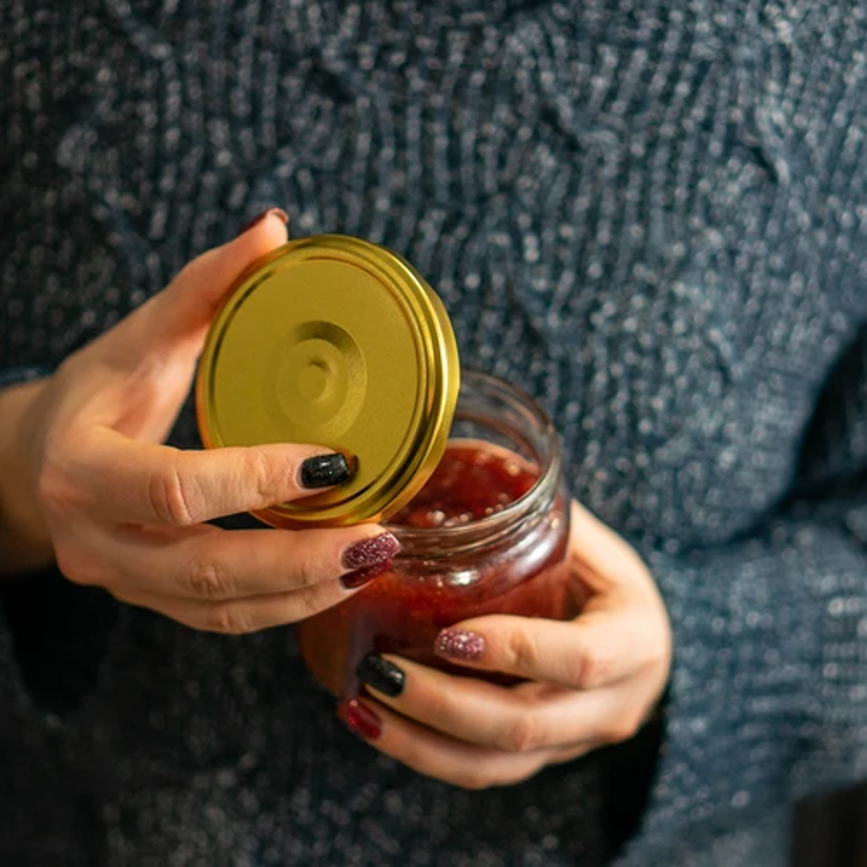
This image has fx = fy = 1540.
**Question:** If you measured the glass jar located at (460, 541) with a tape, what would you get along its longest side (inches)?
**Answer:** 3.7

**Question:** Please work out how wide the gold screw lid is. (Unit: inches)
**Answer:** 2.8

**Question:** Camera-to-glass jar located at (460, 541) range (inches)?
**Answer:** 15.9

